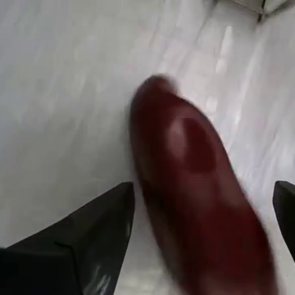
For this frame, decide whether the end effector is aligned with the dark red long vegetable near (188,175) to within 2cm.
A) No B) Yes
B
